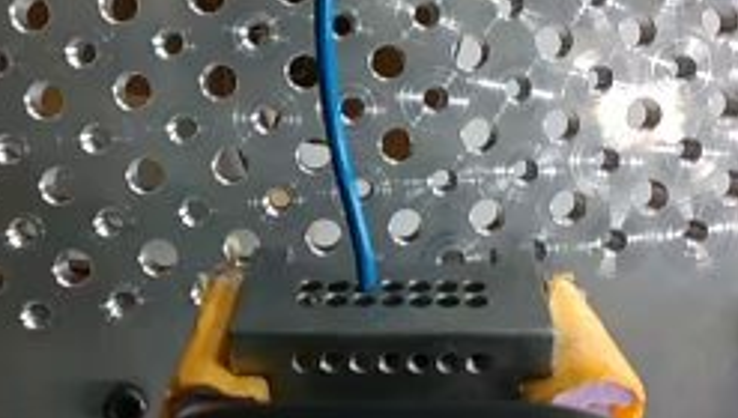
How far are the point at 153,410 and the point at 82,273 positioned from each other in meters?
0.04

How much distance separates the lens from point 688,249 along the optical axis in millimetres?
222

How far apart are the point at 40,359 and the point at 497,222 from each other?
0.376 feet

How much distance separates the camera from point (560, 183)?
0.22 meters

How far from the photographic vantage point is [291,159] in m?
0.21

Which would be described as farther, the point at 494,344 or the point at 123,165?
the point at 123,165

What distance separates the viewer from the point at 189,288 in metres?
0.22

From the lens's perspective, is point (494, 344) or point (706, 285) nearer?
point (494, 344)

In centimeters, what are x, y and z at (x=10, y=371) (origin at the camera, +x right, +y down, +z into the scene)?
(-8.6, 3.9, 21.7)

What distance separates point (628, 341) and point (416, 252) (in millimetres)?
58

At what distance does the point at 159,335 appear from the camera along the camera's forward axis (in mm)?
218

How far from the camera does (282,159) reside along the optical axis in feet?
0.70

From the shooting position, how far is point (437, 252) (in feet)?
0.72

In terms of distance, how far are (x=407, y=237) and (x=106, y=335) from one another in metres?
0.08

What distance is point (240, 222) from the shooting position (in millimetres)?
215

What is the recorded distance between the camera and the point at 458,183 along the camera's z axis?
21.7 centimetres

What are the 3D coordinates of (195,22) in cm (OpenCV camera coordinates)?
(-4.0, -4.3, 20.8)

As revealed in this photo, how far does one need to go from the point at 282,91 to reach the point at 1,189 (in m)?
0.07

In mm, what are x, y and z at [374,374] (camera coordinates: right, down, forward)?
(1, 21, 117)

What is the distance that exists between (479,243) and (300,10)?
0.07m

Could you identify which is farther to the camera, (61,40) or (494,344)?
(61,40)
